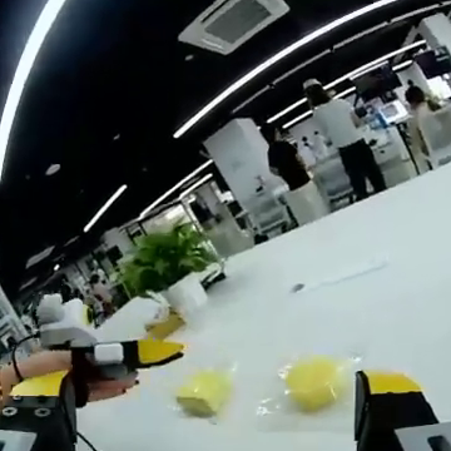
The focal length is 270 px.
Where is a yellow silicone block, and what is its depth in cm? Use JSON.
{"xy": [203, 396], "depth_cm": 39.4}
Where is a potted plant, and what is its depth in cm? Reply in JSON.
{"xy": [167, 261], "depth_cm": 90.2}
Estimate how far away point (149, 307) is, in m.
1.45
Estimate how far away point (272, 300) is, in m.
0.68
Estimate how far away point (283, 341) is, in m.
0.49
